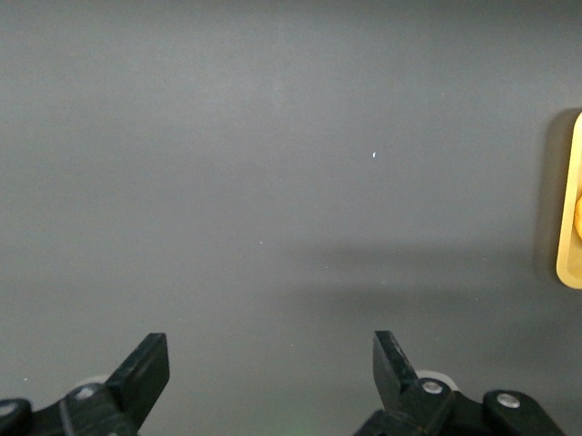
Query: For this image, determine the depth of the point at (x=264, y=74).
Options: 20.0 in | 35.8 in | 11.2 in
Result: 20.0 in
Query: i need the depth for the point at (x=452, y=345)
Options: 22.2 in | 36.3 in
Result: 22.2 in
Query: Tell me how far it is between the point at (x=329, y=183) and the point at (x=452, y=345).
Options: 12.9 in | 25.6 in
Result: 12.9 in
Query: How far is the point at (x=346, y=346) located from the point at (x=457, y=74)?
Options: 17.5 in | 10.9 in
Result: 17.5 in
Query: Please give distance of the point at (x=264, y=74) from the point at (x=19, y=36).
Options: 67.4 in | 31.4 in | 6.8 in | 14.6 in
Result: 14.6 in
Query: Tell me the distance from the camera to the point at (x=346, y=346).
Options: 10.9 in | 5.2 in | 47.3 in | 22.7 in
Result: 22.7 in
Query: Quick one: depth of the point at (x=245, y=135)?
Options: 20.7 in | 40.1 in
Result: 20.7 in
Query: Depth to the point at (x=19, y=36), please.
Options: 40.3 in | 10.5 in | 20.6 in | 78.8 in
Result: 20.6 in
